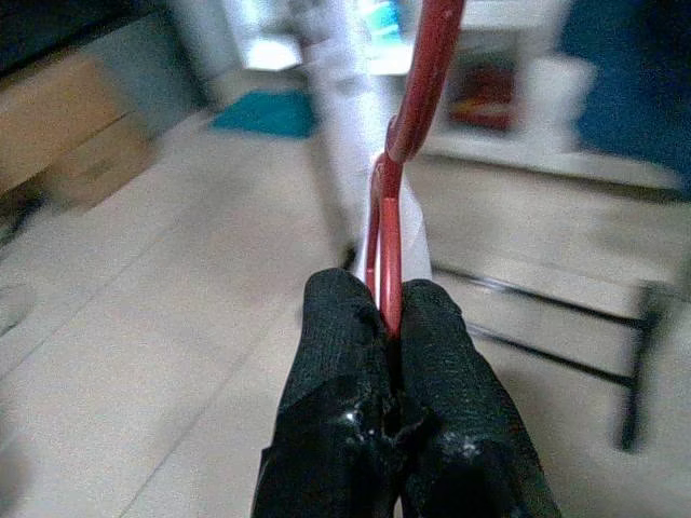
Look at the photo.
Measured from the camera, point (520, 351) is 0.89 m away.
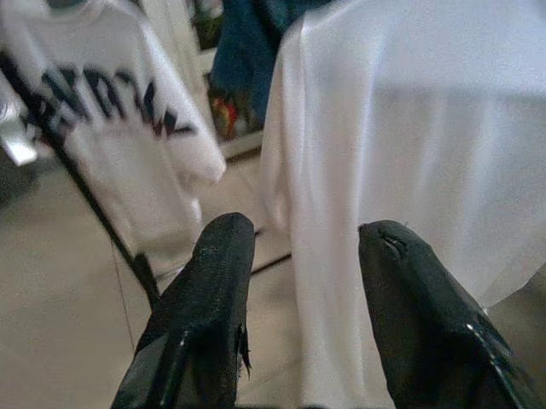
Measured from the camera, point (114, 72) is 0.56 m away.
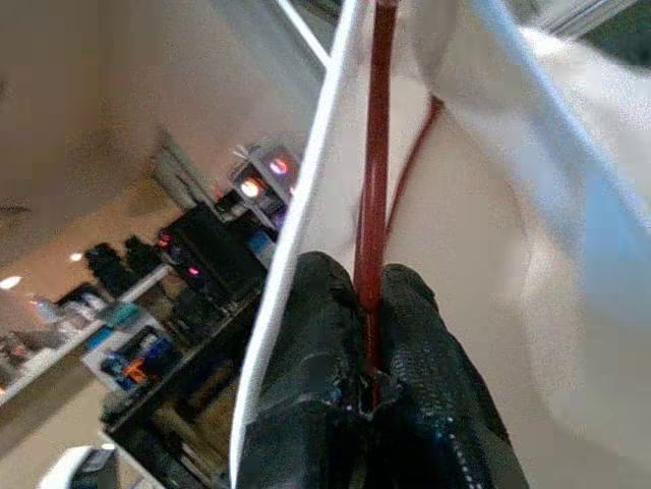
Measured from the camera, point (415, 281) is 0.08 m away.
